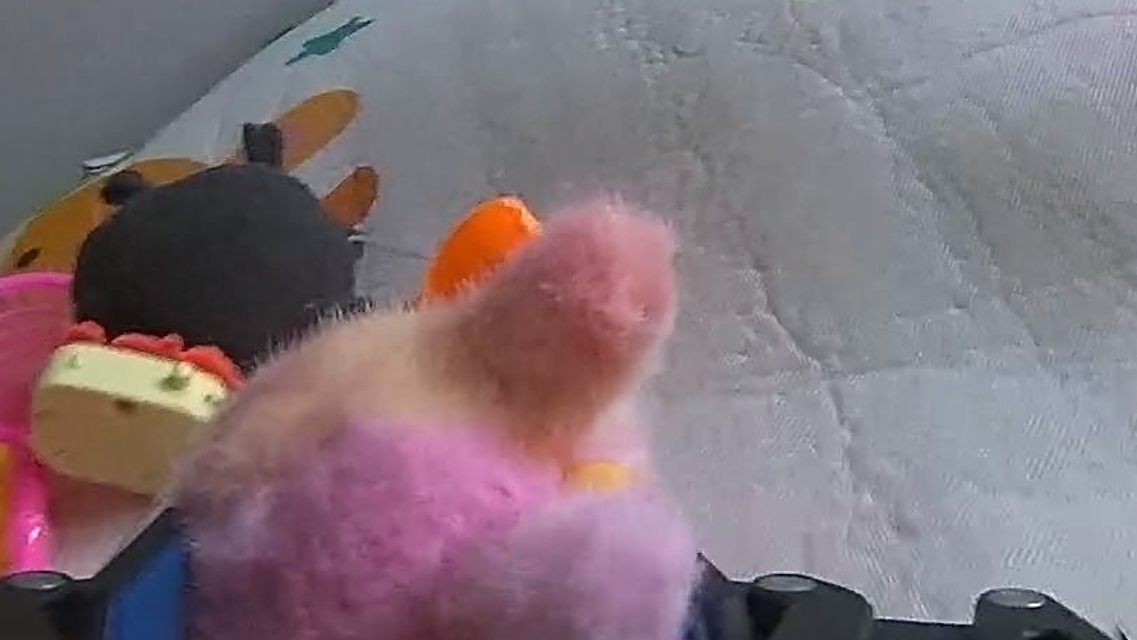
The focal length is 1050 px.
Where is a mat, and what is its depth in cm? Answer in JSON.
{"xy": [1027, 177], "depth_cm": 20.0}
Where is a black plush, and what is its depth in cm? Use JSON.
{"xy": [218, 255], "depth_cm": 27.7}
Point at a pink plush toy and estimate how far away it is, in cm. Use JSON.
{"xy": [451, 515], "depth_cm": 10.5}
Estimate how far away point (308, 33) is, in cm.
48.0
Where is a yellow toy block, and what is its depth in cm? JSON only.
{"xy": [127, 410], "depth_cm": 25.6}
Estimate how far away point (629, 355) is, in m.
0.118
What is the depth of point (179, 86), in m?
1.057
